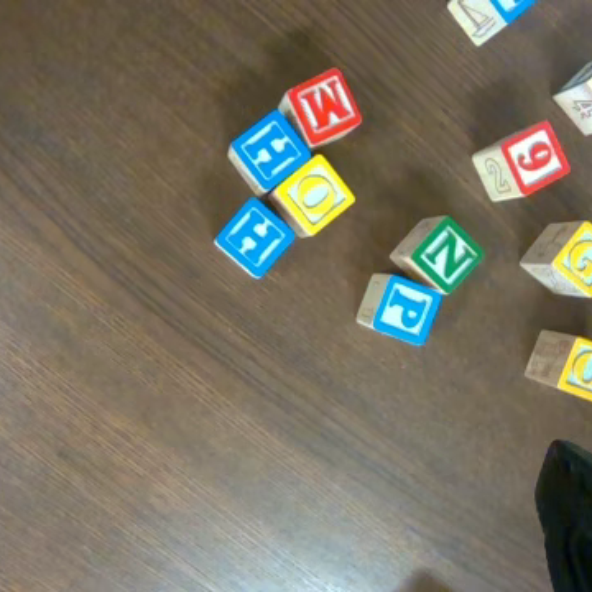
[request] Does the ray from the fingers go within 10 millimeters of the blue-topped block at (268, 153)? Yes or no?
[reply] No
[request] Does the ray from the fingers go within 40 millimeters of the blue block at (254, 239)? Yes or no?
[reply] Yes
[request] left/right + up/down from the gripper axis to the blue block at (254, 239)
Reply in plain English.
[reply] In the gripper's own frame, pointing the fingers straight at the blue block at (254, 239) calls for a shift of 6 millimeters to the right and 21 millimeters down.
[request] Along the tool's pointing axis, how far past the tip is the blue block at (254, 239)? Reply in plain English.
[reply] About 186 millimeters along the axis.
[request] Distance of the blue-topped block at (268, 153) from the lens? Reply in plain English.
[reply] The blue-topped block at (268, 153) sits about 269 millimeters away.
